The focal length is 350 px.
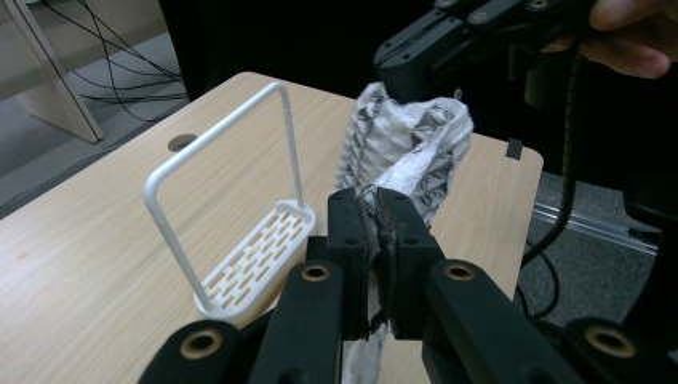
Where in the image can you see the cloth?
[406, 152]

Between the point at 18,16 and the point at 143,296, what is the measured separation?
1.446 meters

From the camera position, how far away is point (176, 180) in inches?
19.52

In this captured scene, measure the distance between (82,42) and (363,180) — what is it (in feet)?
5.813

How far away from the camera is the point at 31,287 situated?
0.374 meters

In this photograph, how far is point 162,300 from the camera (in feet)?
1.190

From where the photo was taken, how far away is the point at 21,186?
4.529 ft

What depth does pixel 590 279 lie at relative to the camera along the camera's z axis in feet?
3.459

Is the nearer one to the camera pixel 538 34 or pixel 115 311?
pixel 538 34

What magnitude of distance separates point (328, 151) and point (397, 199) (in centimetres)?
44.2

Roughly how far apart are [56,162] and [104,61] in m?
0.921

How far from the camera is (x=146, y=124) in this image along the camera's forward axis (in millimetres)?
1703

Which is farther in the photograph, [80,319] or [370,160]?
[80,319]

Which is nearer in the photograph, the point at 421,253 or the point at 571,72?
the point at 421,253

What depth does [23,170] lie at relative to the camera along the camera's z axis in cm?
145.4

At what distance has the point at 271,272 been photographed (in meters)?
0.358

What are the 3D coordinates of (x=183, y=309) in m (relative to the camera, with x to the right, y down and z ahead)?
(-0.161, 0.121, 0.356)

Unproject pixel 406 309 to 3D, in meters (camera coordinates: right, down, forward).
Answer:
(0.015, 0.026, 0.078)
